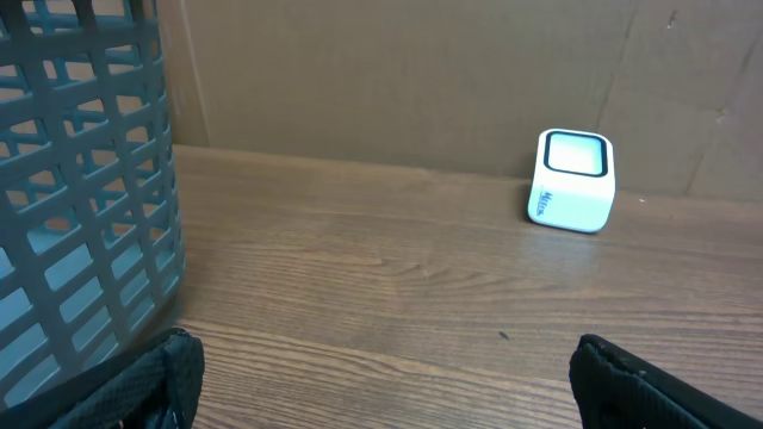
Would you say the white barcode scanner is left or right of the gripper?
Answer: It's right for the white barcode scanner.
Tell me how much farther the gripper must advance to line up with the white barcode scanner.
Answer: About 34.6 cm, forward only.
